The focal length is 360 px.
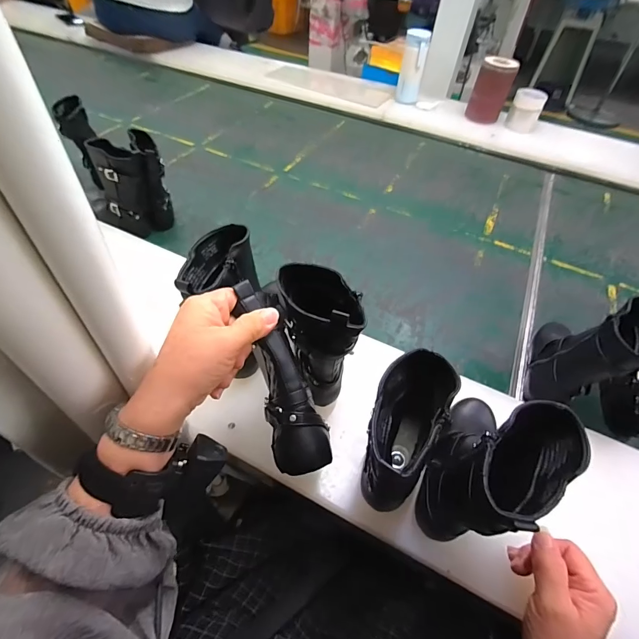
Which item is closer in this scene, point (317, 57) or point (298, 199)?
point (298, 199)

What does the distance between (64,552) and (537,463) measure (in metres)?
0.34

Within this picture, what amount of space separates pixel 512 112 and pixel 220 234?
1173mm

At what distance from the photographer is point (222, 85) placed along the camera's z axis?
1.34m

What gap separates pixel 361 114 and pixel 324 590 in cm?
127.3

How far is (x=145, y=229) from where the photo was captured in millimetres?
741

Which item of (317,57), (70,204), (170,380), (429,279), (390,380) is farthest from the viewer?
(317,57)

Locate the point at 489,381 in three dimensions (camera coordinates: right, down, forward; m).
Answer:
(0.270, 0.099, 0.572)

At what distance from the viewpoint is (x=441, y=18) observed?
3.816ft

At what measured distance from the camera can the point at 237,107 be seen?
4.018 feet

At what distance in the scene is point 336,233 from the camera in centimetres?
79.1

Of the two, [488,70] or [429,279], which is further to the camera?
[488,70]

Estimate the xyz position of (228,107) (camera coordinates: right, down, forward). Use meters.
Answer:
(-0.306, -0.718, 1.220)

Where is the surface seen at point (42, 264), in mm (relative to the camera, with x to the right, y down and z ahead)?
(-152, -30, 198)

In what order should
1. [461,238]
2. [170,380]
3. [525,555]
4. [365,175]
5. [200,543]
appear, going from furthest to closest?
[365,175] > [461,238] > [200,543] > [525,555] > [170,380]

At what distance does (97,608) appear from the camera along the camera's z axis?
0.25m

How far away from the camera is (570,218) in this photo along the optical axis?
3.037ft

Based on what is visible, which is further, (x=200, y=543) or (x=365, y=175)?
(x=365, y=175)

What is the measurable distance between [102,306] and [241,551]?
1.262 feet

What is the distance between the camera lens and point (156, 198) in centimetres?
72.1

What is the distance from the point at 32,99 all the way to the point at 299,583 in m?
0.56

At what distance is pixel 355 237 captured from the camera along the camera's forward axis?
789 mm

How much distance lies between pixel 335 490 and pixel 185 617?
0.778 feet
